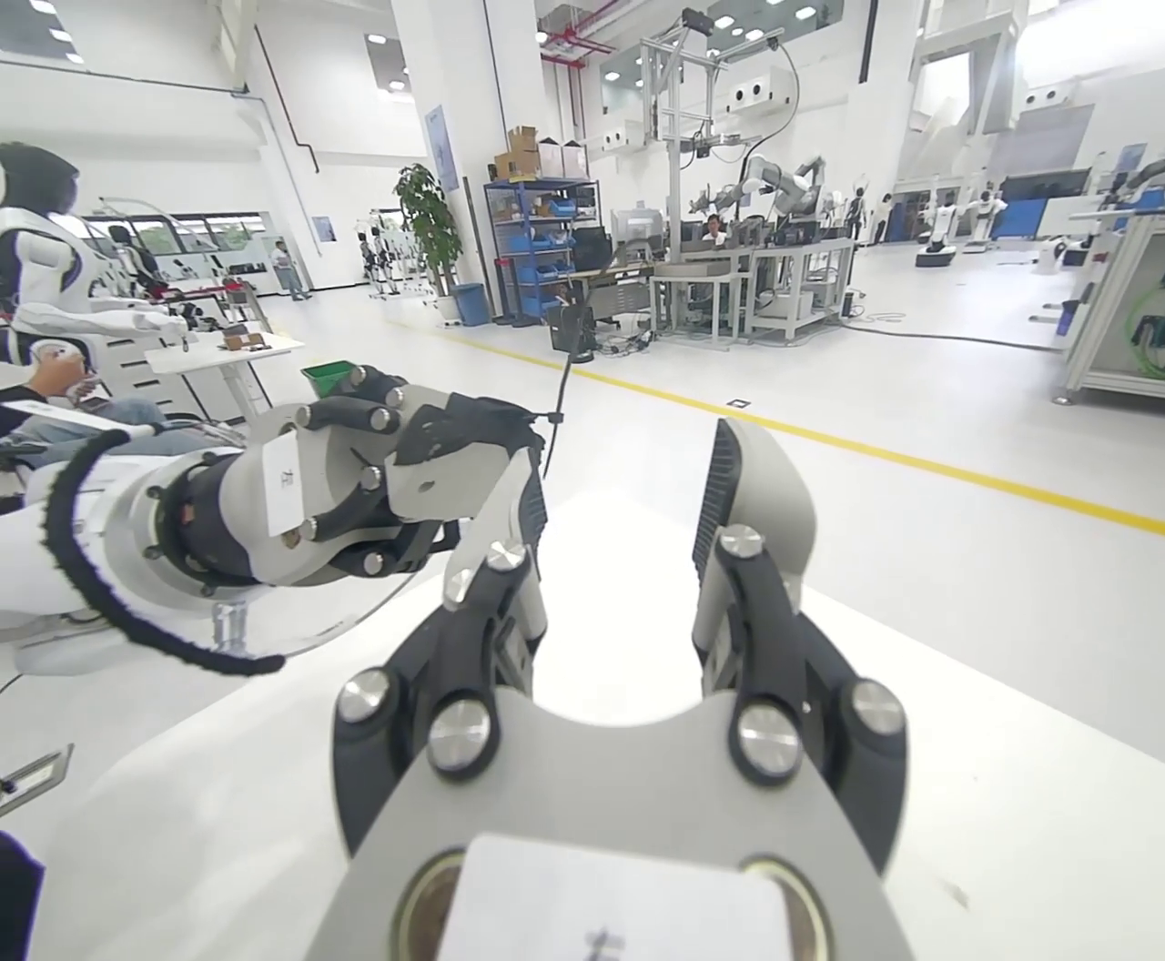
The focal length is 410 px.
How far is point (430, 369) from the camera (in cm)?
367.0
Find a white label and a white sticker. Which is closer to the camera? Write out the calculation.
White label: pixel (528, 899), depth ≈ 4.2 cm
White sticker: pixel (280, 455), depth ≈ 15.9 cm
Depths: 4.2 < 15.9
Answer: white label
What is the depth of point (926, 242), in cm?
564.0
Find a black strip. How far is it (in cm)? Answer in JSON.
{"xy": [867, 48], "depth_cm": 488.3}
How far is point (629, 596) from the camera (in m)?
0.48
